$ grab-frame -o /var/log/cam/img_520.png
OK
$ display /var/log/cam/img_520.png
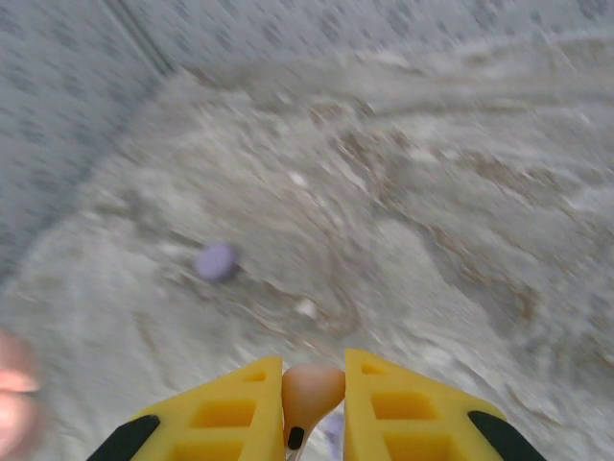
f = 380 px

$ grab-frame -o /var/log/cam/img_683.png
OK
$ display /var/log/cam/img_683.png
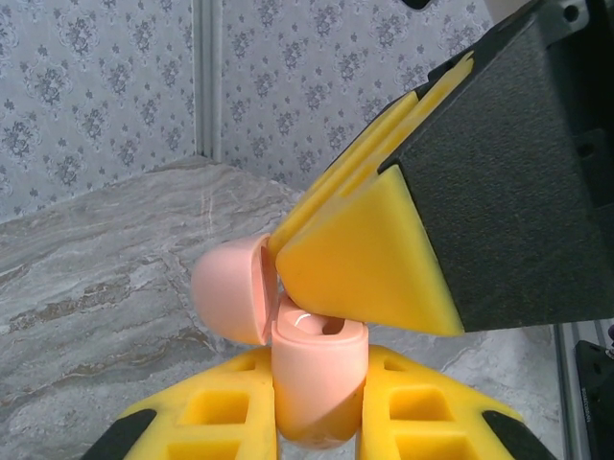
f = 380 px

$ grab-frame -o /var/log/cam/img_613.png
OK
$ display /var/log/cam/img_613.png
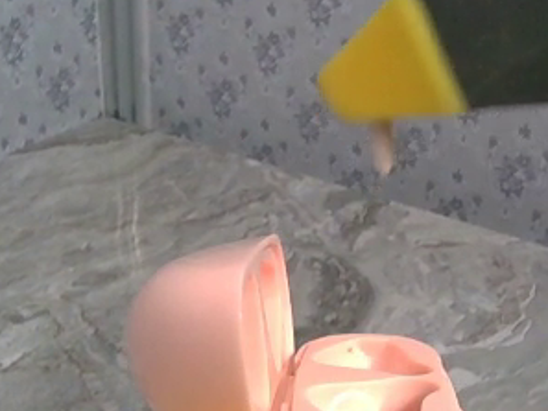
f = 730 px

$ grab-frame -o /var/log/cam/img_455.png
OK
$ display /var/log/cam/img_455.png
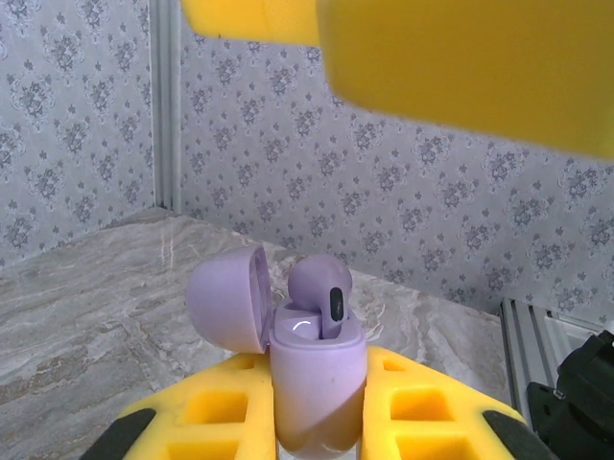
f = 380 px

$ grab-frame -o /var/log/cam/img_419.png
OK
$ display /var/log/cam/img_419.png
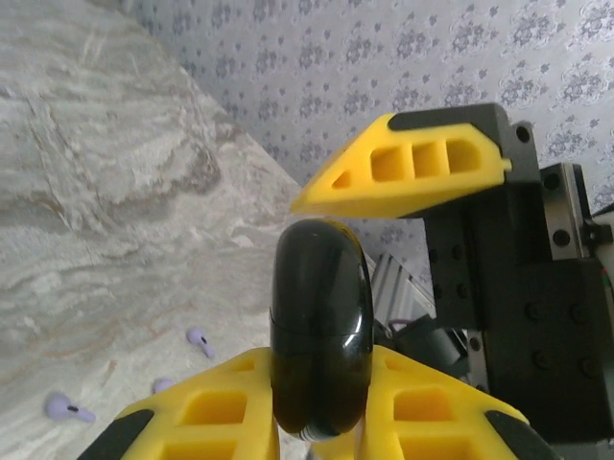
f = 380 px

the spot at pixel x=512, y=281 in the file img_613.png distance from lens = 0.599m
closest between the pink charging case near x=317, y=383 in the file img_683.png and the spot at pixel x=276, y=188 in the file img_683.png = the pink charging case near x=317, y=383 in the file img_683.png
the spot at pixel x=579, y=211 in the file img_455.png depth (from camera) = 0.583m
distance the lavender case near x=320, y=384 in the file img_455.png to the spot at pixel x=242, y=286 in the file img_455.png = 0.023m
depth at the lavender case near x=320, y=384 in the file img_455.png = 0.068m
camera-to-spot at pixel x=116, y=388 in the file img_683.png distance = 0.330m
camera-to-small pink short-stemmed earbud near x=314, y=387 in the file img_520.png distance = 0.083m
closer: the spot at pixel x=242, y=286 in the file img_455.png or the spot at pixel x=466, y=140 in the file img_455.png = the spot at pixel x=242, y=286 in the file img_455.png
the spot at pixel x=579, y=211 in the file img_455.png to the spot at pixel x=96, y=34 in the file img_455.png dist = 0.827m
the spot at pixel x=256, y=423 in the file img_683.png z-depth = 0.061m
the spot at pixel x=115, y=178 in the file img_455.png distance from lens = 0.738m
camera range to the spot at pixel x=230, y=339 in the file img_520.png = 0.399m
